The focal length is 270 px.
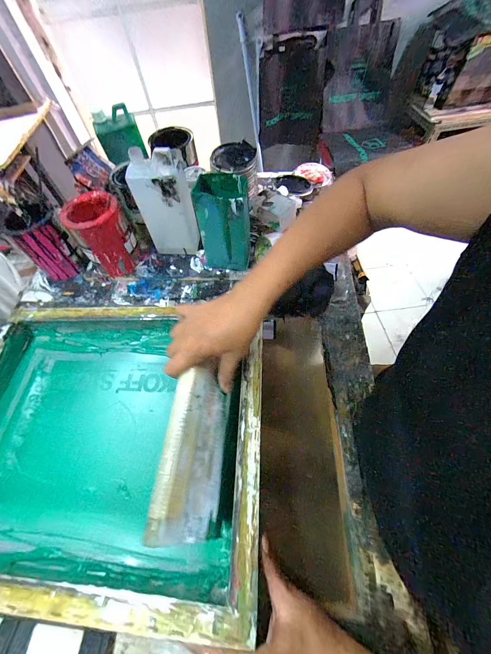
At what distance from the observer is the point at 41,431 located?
1.456 feet

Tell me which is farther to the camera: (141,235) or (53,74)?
(53,74)

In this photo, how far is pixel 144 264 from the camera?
23.36 inches

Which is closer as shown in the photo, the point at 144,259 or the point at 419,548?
the point at 419,548

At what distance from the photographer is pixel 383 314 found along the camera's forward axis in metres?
1.459

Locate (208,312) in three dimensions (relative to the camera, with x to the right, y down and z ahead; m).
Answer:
(-0.046, -0.021, 0.326)

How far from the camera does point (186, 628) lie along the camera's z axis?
0.959ft

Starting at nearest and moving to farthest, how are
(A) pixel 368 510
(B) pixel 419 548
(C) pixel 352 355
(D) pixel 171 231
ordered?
1. (B) pixel 419 548
2. (A) pixel 368 510
3. (C) pixel 352 355
4. (D) pixel 171 231

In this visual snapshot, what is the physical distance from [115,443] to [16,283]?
25.43 inches

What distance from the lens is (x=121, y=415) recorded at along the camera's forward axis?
0.444 m

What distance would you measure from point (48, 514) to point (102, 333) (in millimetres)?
283

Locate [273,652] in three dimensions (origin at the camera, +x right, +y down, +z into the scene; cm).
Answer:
(2.6, 30.9, 28.2)

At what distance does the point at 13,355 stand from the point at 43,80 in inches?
71.89

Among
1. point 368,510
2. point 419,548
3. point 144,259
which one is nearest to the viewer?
point 419,548

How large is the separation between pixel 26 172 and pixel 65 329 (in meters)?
1.510

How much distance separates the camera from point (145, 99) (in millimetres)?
1704

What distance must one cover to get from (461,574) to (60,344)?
0.673 m

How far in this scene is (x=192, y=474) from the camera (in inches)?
12.11

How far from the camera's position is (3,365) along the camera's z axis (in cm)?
47.9

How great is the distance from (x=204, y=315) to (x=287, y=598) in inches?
12.60

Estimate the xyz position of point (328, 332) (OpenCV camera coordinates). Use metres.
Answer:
(0.158, 0.006, 0.514)

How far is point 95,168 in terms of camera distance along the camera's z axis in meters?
0.549

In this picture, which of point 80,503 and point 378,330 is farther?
point 378,330
